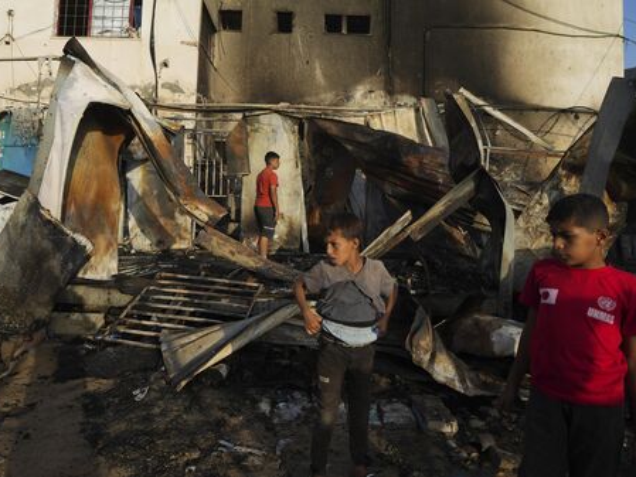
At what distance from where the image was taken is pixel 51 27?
13376 millimetres

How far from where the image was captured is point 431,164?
7.05 metres

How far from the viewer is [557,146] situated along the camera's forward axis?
15.6m

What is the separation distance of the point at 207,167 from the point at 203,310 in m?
6.42

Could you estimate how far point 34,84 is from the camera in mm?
13188

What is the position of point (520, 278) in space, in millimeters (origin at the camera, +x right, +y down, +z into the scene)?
(2091, 411, 5598)

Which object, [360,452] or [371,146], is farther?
[371,146]

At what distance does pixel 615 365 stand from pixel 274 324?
9.01 feet

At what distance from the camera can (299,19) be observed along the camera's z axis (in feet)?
52.0

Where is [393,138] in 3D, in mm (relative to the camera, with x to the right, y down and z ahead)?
(1048, -1413, 7507)

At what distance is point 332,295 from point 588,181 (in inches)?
139

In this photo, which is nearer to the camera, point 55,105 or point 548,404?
point 548,404

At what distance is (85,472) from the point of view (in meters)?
3.04

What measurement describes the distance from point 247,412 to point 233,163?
615cm

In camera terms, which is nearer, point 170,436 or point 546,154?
point 170,436

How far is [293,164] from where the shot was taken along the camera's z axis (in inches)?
384

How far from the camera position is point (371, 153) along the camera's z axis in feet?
25.6

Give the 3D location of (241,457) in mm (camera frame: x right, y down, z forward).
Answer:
(-480, 1371, 3291)

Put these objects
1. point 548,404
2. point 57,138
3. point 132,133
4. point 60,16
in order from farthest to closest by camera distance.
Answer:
point 60,16 → point 132,133 → point 57,138 → point 548,404

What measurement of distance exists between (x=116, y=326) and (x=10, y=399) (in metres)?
1.31

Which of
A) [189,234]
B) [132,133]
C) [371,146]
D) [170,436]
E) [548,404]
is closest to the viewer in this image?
[548,404]

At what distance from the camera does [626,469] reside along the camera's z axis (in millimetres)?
3386

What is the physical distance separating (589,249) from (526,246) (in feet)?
12.5
